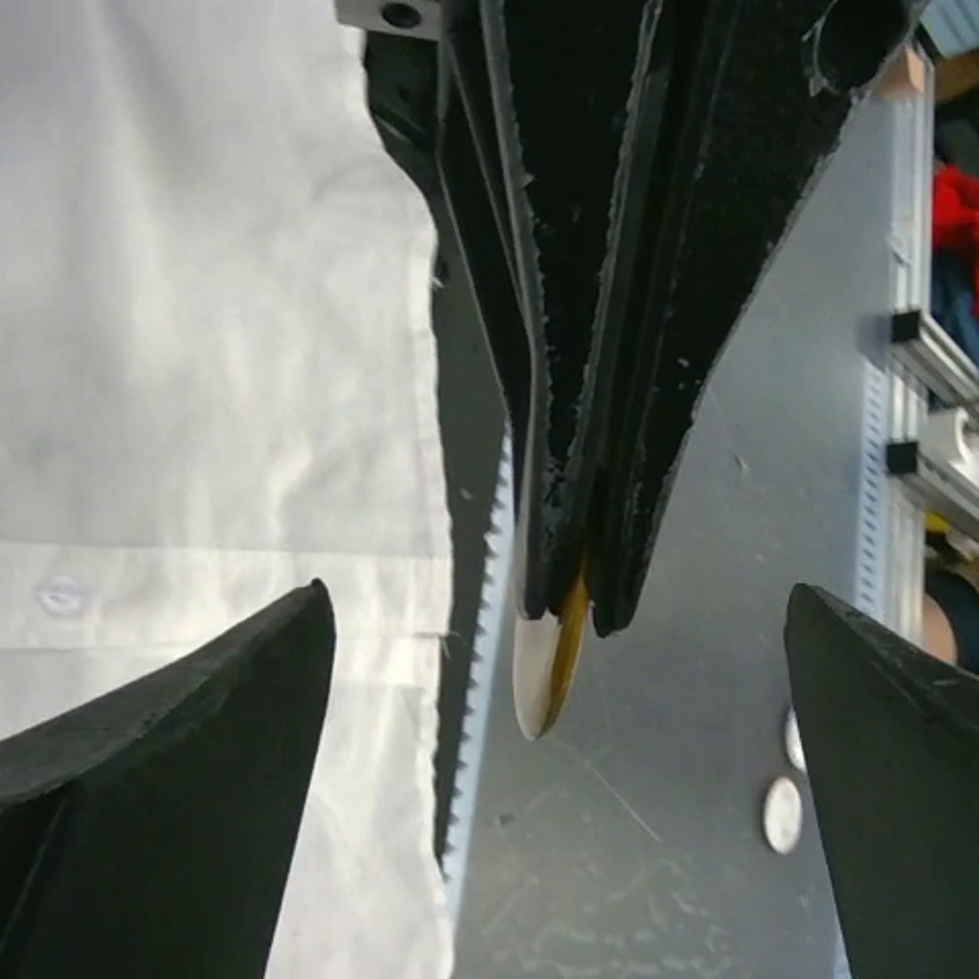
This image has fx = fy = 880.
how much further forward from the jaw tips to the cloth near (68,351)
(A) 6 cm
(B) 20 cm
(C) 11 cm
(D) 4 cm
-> (C)
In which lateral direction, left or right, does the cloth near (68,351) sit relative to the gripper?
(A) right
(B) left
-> (B)
